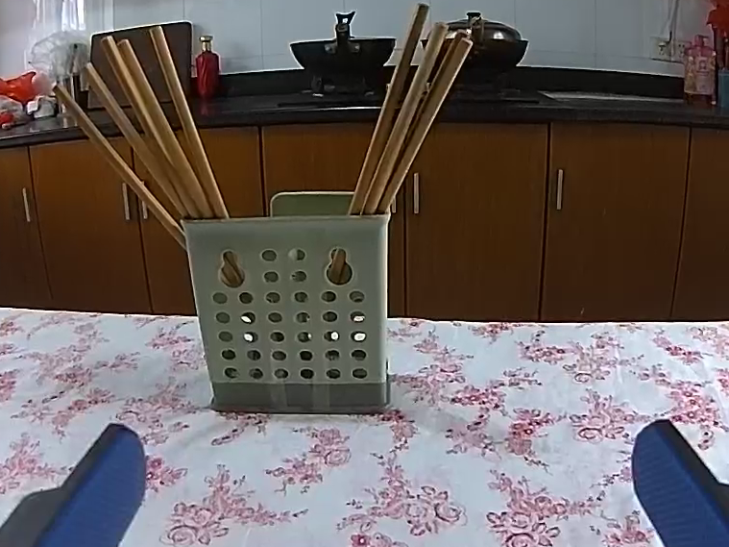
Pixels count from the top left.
Width of the pale green perforated utensil holder near (294, 339) please.
Answer:
about 13 cm
Can you tell how far the chopstick near (459, 49) is from the camera?
Answer:
about 30 cm
